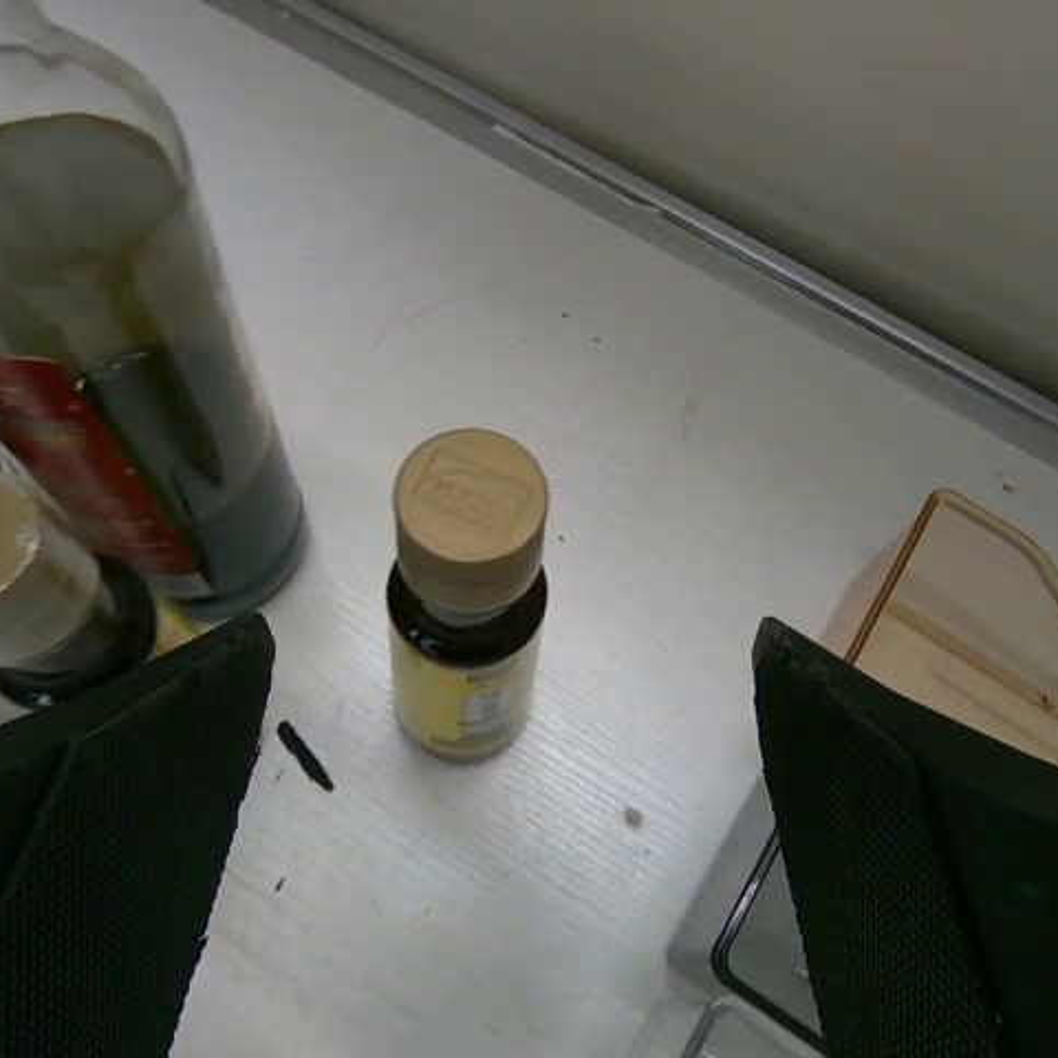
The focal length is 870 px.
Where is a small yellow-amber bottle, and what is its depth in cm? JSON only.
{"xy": [468, 594], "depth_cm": 16.2}
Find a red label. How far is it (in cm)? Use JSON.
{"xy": [31, 406], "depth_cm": 17.2}
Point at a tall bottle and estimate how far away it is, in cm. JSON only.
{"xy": [23, 225], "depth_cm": 14.6}
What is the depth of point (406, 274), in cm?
36.3
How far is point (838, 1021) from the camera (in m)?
0.105
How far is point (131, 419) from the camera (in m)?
0.186
